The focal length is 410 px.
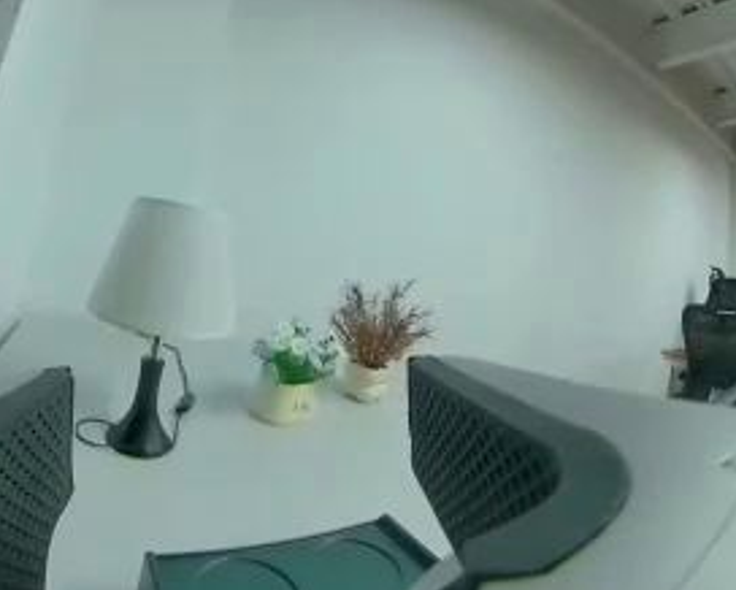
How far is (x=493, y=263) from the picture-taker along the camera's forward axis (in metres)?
2.012

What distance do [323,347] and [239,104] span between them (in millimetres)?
923

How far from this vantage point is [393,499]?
2.034 ft

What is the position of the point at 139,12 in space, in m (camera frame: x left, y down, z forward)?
(0.605, -0.762, 0.806)

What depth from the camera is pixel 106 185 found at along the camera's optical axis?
2.899ft

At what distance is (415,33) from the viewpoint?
1565mm

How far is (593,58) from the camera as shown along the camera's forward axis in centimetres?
234.1

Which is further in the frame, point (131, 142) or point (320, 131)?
point (320, 131)

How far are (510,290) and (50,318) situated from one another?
1935 mm

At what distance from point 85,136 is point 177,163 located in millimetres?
266

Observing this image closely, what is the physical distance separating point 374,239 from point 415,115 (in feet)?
1.815

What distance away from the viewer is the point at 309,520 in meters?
0.527

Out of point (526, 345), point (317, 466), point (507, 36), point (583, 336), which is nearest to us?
point (317, 466)

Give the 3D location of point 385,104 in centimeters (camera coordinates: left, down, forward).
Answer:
(-10.1, -74.7, 154.3)

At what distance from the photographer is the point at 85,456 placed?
47.0cm

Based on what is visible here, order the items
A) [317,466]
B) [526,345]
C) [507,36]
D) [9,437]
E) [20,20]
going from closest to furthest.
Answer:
[9,437]
[20,20]
[317,466]
[507,36]
[526,345]

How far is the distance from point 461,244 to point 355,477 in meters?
1.384

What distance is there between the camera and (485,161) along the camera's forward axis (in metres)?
1.883

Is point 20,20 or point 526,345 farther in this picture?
point 526,345

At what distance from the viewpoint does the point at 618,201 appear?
2605 mm

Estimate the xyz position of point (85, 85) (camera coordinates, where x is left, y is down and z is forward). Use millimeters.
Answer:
(723, -515, 780)

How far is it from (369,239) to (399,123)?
1.612ft

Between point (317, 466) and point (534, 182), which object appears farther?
point (534, 182)
